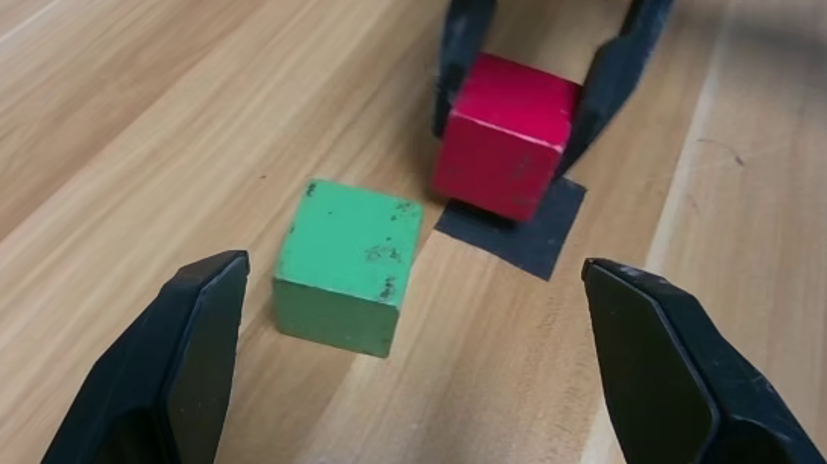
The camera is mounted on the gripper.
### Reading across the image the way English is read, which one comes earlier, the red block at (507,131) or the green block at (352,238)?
The green block

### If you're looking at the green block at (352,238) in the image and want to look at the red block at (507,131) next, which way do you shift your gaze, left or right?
Right

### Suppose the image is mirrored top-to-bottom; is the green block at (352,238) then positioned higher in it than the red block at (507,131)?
Yes

